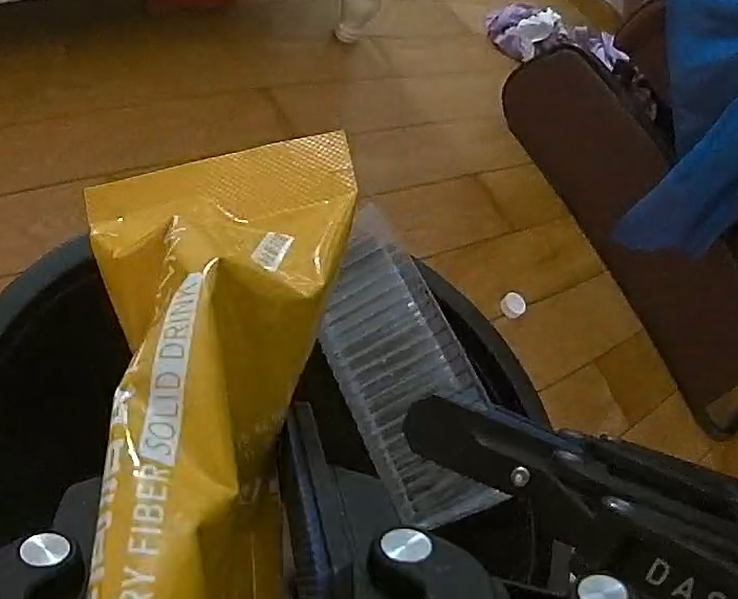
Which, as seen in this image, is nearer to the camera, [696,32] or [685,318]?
[696,32]

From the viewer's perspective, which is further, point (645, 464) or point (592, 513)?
point (645, 464)

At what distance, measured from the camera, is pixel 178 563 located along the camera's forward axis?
0.218 ft

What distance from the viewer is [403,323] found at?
9.86 inches

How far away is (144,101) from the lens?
0.92m

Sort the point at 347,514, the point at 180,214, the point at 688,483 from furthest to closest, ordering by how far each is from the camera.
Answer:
the point at 688,483 → the point at 180,214 → the point at 347,514

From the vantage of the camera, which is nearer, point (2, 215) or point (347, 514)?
point (347, 514)

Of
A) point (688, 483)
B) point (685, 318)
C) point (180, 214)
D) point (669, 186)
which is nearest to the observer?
point (180, 214)

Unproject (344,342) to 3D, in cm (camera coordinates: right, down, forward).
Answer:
(-1.0, 1.7, 25.8)

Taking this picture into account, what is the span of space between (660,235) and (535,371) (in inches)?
11.00

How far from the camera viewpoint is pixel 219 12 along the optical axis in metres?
1.11

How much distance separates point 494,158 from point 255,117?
0.46 m

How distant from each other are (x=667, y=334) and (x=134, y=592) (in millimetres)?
1142

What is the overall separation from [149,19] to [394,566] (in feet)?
3.79

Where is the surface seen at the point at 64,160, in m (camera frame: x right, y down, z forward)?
(-0.417, -0.194, 0.810)

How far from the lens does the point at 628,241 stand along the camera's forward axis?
0.95 m

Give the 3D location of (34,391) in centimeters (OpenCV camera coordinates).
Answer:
(-14.3, 4.2, 25.2)

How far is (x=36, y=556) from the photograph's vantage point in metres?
0.07

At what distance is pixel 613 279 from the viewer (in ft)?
3.72

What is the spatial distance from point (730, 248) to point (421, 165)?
546mm

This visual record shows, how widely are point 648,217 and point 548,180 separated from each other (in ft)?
1.07

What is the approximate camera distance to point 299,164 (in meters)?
0.14

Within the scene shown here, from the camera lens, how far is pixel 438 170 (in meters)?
1.10
